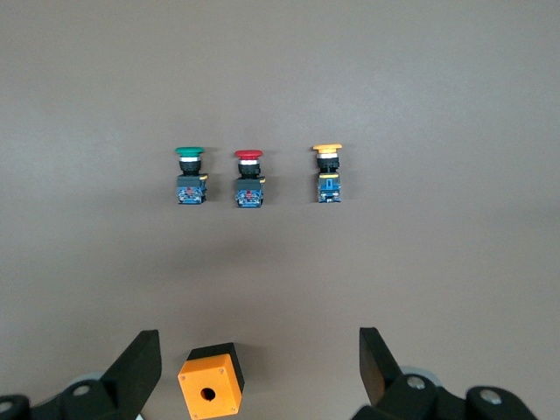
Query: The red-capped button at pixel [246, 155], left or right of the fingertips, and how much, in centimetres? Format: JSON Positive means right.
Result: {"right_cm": -3.4}
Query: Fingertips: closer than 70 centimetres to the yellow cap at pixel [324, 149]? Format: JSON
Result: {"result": true}
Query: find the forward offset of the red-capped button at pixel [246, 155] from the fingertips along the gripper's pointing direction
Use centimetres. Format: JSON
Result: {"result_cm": 30.1}
